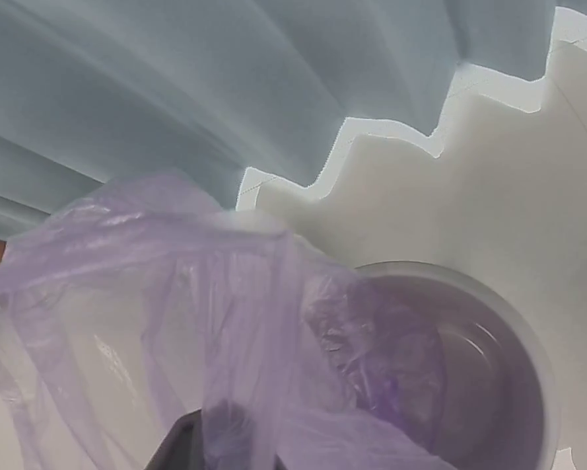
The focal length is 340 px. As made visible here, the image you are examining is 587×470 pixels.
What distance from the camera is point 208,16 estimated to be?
0.318 metres

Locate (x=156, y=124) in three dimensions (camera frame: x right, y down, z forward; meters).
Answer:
(-0.195, -0.164, 0.460)

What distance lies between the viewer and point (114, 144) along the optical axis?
16.34 inches

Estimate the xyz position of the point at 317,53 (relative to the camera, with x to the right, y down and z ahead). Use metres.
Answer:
(0.038, -0.236, 0.423)

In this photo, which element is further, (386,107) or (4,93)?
(386,107)

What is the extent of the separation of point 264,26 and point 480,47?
0.297 meters

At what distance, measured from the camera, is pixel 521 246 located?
40.6 cm

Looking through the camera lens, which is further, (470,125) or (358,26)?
(470,125)

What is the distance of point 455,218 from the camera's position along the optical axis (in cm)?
45.9

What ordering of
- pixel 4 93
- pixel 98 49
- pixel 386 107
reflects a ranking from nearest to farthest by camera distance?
pixel 4 93 < pixel 98 49 < pixel 386 107

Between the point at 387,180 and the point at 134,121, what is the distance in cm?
38.3

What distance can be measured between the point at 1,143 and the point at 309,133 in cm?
46.1

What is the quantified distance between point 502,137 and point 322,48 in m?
0.275

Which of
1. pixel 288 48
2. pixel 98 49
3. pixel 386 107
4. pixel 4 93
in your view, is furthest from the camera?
pixel 386 107

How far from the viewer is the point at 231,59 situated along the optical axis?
0.359m

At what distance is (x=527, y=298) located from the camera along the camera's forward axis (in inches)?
15.17

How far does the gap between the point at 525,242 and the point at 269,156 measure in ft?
1.220

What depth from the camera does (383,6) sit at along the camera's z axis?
0.292 m

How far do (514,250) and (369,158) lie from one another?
0.253 m

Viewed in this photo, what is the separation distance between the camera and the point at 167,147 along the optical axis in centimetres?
48.5

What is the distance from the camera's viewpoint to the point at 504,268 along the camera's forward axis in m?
0.410

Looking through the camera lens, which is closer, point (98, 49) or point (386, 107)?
point (98, 49)

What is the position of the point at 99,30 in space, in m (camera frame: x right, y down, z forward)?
(-0.168, -0.190, 0.251)
